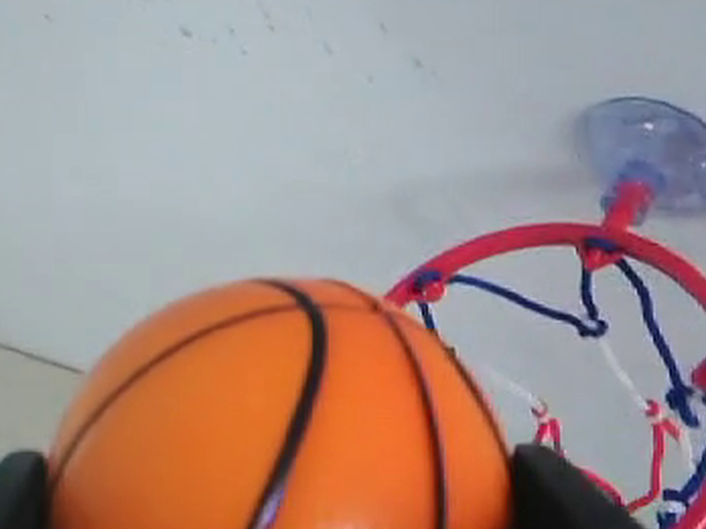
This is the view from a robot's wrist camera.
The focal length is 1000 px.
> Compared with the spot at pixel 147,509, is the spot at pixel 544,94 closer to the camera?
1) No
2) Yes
1
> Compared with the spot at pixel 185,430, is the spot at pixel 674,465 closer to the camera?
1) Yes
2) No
2
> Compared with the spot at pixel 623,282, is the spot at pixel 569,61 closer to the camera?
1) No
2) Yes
2
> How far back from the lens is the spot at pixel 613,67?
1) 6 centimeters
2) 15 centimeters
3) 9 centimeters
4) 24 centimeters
4
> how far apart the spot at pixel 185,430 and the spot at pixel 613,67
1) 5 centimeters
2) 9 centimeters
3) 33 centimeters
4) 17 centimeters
4
